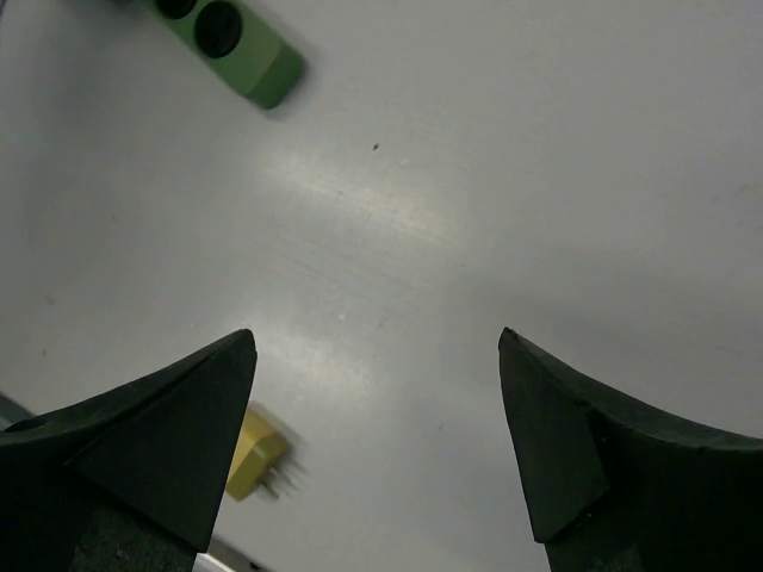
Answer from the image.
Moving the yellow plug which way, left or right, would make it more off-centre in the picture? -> left
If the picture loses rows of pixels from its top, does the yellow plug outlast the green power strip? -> yes
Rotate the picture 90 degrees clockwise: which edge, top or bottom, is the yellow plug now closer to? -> top
